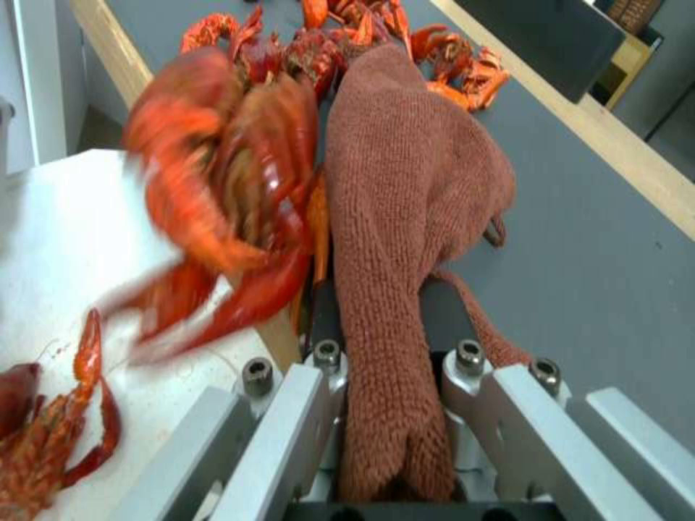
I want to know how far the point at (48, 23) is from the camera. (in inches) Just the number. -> 25.0
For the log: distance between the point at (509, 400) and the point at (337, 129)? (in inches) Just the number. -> 3.5
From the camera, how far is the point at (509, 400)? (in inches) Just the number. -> 2.8
